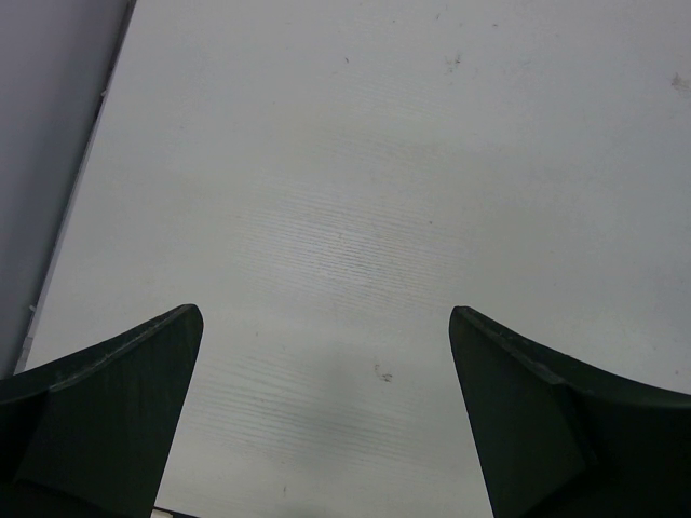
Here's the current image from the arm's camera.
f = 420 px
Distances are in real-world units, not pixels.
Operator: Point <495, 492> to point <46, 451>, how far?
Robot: roughly 10.1 cm
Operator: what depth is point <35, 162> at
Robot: roughly 34.2 cm
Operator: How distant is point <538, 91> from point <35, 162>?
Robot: roughly 42.4 cm
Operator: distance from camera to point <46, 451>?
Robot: roughly 7.2 cm
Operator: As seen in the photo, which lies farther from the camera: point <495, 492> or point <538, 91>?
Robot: point <538, 91>
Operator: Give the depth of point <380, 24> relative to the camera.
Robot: roughly 36.2 cm
